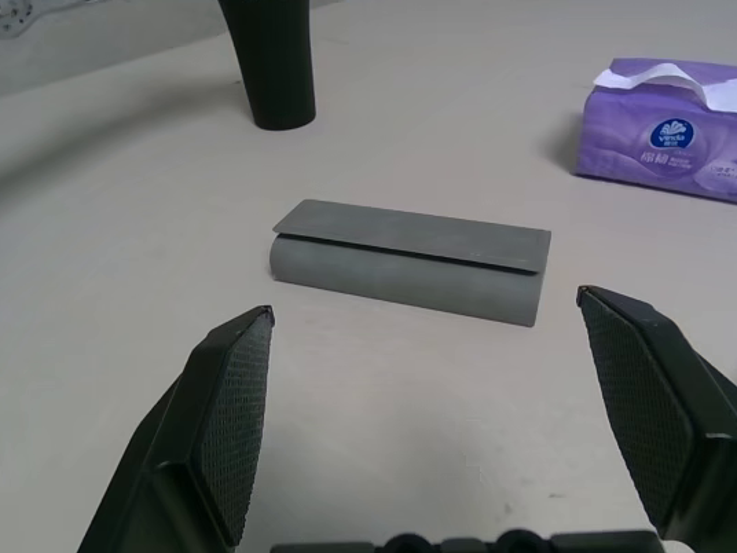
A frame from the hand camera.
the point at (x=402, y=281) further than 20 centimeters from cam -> yes
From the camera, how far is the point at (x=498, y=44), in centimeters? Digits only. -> 68.9
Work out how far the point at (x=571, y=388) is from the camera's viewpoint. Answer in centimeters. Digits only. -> 25.4
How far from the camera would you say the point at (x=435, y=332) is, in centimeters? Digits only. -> 29.4
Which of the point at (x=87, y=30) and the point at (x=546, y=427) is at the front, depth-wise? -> point at (x=546, y=427)
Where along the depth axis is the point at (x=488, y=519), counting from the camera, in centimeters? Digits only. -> 20.8
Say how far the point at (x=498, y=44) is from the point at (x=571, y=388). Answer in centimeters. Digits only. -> 56.2
